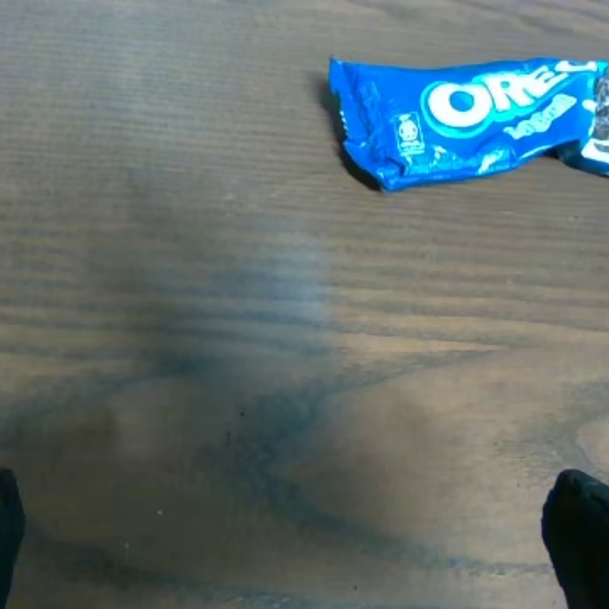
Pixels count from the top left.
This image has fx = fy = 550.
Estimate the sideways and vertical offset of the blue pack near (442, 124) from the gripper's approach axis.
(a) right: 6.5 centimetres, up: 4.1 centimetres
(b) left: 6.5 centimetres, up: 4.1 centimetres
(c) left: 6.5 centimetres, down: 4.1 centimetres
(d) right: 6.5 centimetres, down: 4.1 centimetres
a
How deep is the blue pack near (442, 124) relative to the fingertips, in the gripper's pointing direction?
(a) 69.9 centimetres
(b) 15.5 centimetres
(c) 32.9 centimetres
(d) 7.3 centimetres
b
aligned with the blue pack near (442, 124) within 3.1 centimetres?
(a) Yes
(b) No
b
